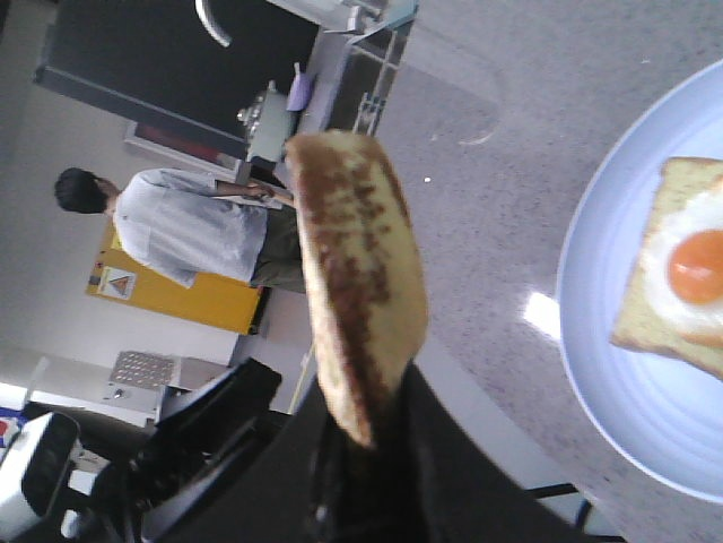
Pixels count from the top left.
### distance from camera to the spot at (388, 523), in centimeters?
That's 9.3 centimeters.

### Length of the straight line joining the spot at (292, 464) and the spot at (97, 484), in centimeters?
About 30.6 centimeters apart.

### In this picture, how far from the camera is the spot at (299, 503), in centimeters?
The spot at (299, 503) sits about 6.8 centimeters away.

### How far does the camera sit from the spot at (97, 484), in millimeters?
The depth is 328 millimeters.

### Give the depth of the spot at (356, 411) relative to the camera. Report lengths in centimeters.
The spot at (356, 411) sits about 8.7 centimeters away.

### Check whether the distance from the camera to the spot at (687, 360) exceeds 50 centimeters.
no

